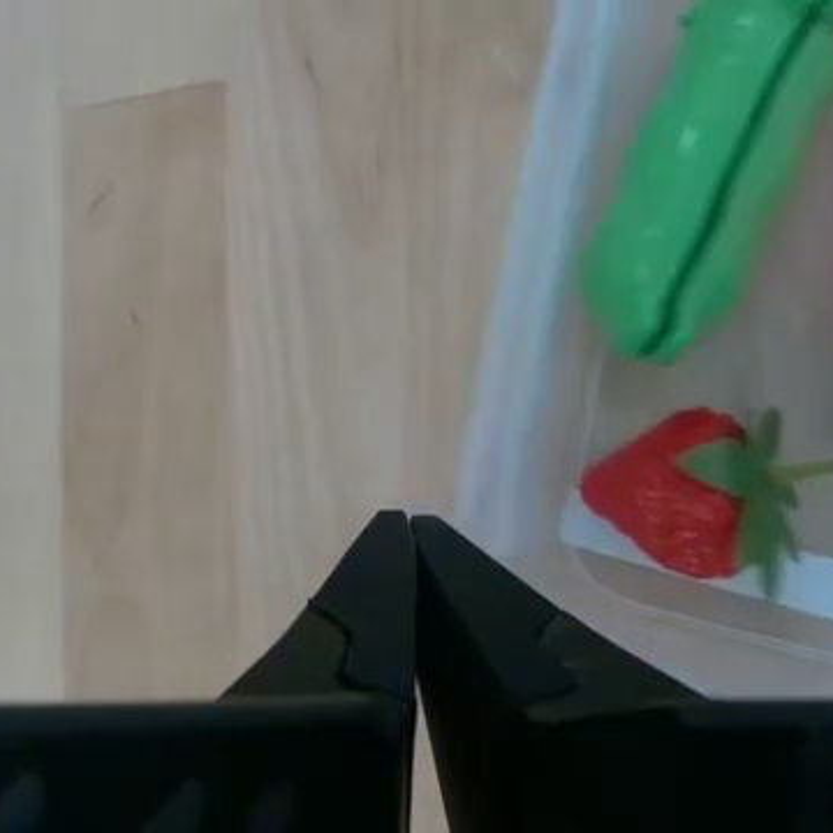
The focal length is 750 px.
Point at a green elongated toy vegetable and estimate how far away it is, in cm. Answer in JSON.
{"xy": [767, 59], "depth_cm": 13.6}
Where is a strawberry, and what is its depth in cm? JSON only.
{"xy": [690, 489], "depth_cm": 13.6}
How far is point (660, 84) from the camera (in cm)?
16.9
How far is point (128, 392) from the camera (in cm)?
19.1
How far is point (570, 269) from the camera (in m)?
0.169
